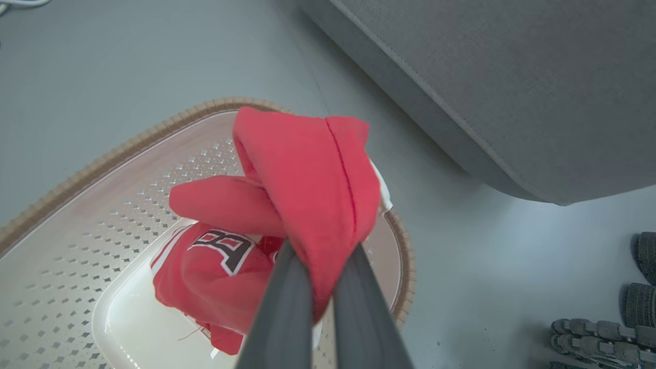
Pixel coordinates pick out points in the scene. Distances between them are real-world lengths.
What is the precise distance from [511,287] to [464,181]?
182mm

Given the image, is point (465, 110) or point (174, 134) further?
point (465, 110)

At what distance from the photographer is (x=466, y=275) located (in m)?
0.375

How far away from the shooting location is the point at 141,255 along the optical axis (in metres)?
0.271

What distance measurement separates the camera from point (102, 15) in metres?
0.374

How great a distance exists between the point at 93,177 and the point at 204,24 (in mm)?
358

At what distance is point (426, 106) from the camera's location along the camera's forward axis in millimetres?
321

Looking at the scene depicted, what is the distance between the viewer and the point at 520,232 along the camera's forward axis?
1.389ft

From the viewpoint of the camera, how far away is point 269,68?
0.421m

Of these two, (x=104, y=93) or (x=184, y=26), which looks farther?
(x=184, y=26)

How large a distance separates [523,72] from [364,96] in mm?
259

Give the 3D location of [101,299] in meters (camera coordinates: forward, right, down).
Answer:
(0.248, -0.239, 0.129)

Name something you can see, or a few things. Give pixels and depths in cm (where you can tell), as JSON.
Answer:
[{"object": "basket", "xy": [128, 149], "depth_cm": 18.5}, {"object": "printed letter", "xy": [226, 249]}, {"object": "red garment", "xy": [307, 169]}]

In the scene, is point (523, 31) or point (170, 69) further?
point (170, 69)

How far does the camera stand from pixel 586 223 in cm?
46.6

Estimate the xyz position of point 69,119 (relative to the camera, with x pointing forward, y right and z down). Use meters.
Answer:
(0.314, -0.346, -0.078)

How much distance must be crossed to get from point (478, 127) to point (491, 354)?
32.3 centimetres

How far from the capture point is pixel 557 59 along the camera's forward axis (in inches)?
7.79
